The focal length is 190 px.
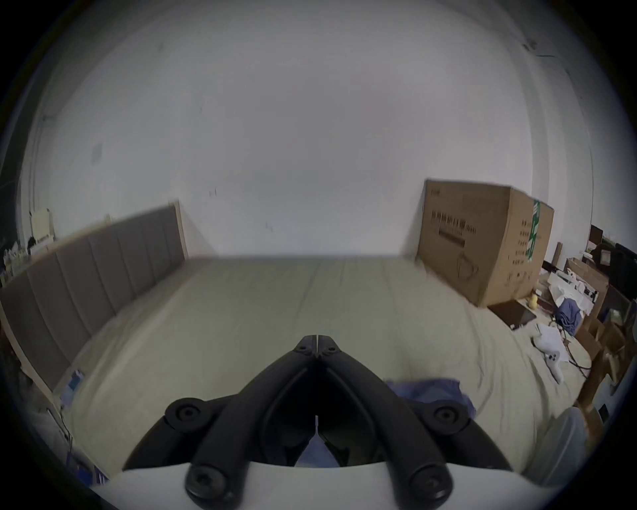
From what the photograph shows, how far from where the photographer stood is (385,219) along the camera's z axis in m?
1.048

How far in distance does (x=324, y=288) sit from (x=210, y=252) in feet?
2.591

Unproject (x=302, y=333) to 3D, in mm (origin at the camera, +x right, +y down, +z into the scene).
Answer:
(-46, 220, 506)

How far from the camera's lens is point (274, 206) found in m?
0.992

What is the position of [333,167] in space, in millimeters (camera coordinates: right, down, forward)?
(80, -469, 933)

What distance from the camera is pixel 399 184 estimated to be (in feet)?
3.198

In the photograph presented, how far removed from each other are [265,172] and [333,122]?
1.508ft

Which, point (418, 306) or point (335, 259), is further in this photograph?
point (335, 259)

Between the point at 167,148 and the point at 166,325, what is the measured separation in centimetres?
105.5

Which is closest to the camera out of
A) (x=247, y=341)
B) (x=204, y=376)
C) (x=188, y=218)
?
(x=204, y=376)

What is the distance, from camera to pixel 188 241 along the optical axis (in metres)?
1.026

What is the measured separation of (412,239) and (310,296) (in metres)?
0.793

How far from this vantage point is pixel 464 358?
368 mm

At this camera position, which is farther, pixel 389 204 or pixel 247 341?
pixel 389 204

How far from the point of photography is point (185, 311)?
550 millimetres

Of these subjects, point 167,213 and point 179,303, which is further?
point 167,213

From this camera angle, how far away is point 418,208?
40.55 inches

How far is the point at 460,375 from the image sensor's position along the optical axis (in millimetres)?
323

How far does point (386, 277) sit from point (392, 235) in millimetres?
366

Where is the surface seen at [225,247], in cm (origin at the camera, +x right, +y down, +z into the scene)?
(-56.6, -5.1, 105.9)

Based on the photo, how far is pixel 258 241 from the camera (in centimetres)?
105.9

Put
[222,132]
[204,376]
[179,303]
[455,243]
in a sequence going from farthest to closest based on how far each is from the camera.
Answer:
[222,132] > [455,243] > [179,303] > [204,376]

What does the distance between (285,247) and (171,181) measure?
2.819 ft
